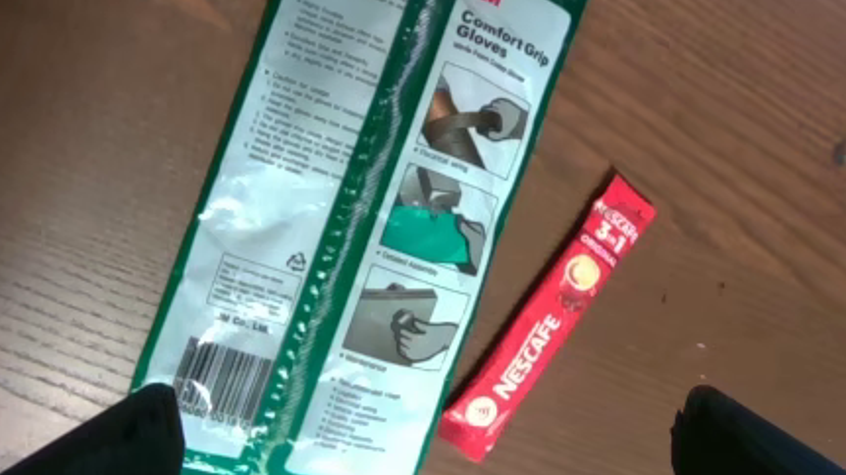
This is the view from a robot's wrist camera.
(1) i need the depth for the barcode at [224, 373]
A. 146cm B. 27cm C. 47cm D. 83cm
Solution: B. 27cm
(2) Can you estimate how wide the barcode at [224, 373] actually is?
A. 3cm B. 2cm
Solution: A. 3cm
